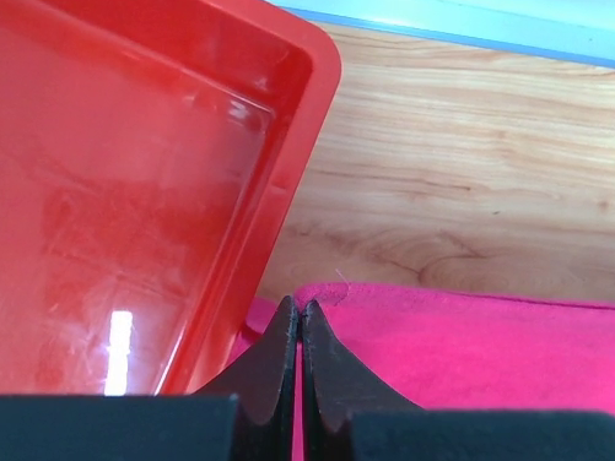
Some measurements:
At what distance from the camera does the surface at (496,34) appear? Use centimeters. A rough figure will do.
32 centimeters
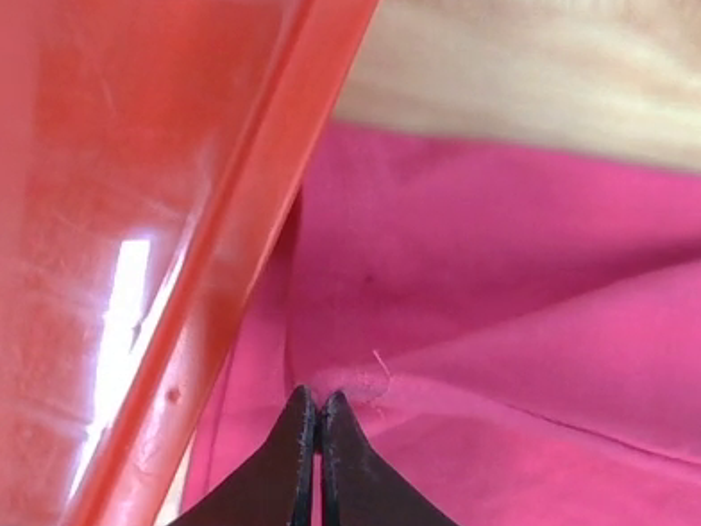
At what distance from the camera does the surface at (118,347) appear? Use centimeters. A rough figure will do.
23 centimeters
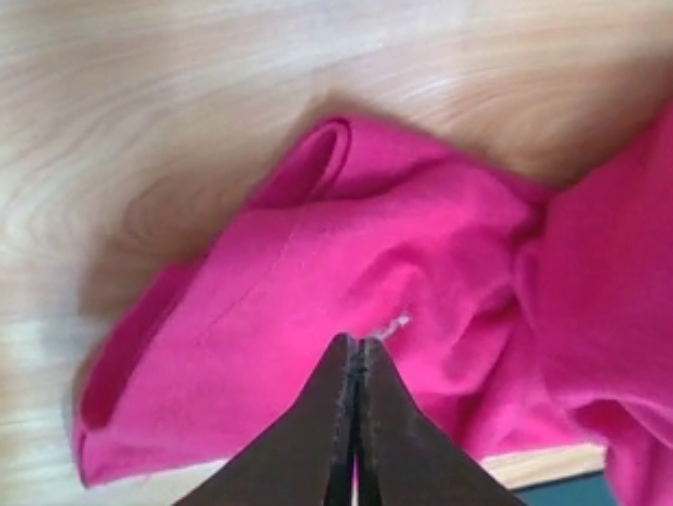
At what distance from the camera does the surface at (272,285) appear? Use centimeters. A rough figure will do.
20 centimeters
